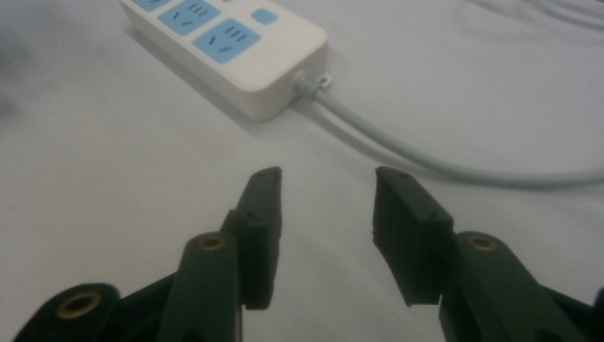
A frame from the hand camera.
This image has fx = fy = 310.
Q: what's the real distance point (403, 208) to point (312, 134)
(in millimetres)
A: approximately 121 millimeters
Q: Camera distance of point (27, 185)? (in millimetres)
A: approximately 187 millimeters
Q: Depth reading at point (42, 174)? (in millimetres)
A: approximately 191 millimeters
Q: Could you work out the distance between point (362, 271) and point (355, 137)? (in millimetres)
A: approximately 80 millimeters
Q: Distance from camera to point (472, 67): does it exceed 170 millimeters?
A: yes
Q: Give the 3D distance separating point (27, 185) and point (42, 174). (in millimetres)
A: approximately 10 millimeters
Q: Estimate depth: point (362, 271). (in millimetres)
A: approximately 153 millimeters
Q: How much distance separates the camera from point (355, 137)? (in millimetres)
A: approximately 191 millimeters
